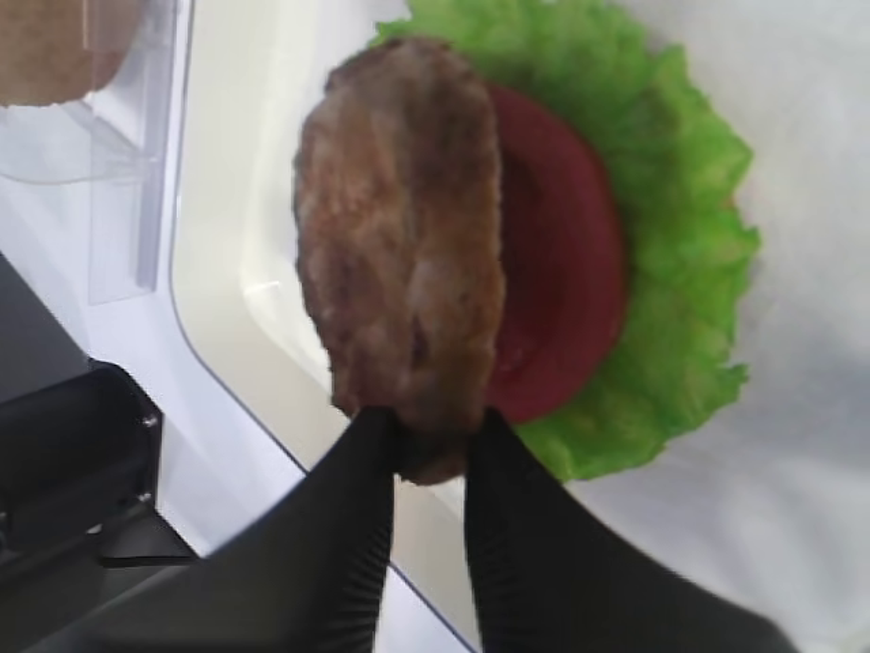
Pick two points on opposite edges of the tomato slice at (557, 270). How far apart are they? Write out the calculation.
True size ~ 6.1 cm
Edge pixels: (556, 409), (559, 119)
Size in the image = sqrt((559 - 556)**2 + (409 - 119)**2) = 290 px
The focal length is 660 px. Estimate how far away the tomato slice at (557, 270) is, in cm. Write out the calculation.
Depth = focal length * true size / size in the image = 660 * 6.1 / 290 = 13.9 cm
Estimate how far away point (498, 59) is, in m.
0.14
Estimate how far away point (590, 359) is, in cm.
13.8
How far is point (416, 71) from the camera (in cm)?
10.1
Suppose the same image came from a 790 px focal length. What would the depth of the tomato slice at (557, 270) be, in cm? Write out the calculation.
Depth = focal length * true size / size in the image = 790 * 6.1 / 290 = 16.6 cm
